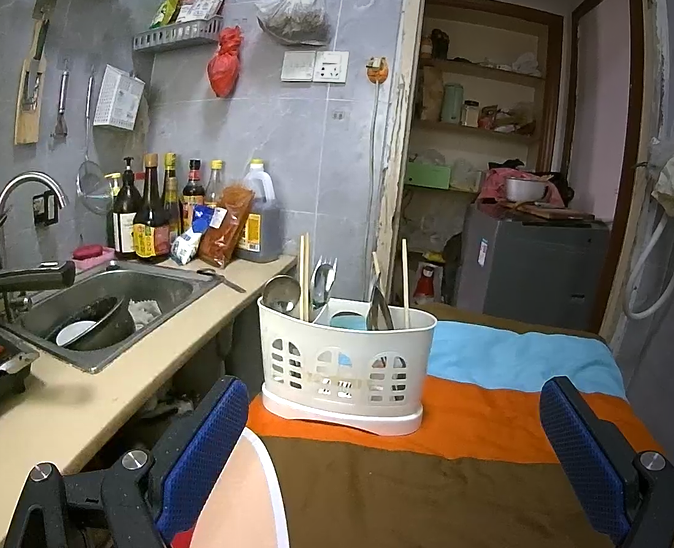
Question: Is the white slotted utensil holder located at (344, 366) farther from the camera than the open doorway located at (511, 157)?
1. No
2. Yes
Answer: 1. No

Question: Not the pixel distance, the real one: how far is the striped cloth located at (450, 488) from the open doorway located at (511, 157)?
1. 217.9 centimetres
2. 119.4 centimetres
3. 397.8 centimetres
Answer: 1. 217.9 centimetres

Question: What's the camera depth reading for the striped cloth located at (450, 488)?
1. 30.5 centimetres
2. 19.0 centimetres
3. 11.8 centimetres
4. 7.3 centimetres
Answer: 1. 30.5 centimetres

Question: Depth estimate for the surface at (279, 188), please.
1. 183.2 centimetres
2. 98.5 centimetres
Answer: 2. 98.5 centimetres

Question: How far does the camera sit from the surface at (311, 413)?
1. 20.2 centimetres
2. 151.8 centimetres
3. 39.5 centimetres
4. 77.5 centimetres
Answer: 3. 39.5 centimetres

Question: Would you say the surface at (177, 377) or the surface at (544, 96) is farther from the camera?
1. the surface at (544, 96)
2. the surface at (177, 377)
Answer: 1. the surface at (544, 96)

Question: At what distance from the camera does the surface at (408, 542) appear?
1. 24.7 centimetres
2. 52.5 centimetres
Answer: 1. 24.7 centimetres

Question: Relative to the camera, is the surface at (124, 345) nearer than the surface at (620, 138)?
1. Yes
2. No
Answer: 1. Yes

